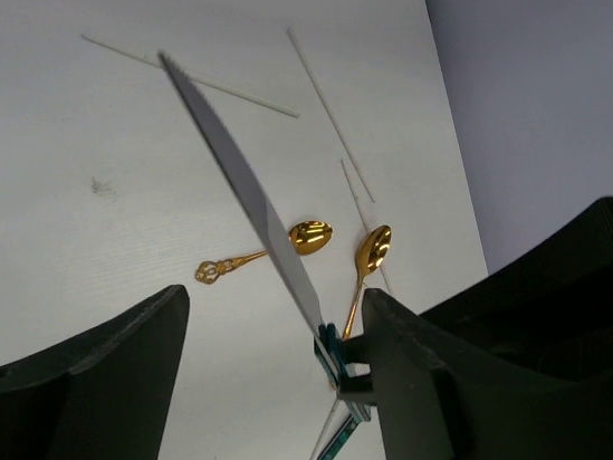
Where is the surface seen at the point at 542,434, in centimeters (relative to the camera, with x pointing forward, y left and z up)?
(5.0, -2.7, -2.4)

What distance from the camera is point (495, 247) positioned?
753 mm

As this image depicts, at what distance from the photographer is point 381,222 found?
578mm

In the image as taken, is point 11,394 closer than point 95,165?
Yes

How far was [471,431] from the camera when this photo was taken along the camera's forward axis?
0.201 feet

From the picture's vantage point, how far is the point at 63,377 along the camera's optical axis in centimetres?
7.0

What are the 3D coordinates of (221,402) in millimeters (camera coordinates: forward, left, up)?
(378, 75, -153)

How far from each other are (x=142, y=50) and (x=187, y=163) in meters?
0.103

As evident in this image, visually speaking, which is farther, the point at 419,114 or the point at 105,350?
the point at 419,114

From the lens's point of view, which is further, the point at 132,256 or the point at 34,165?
the point at 132,256

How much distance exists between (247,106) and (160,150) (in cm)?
11.5

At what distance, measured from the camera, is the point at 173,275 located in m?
0.366

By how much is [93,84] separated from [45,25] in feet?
0.167

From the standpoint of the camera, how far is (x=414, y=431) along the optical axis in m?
0.089

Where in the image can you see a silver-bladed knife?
[252,189]

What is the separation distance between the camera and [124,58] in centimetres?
36.5

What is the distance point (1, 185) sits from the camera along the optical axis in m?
0.289

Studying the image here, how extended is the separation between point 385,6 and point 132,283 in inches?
22.09
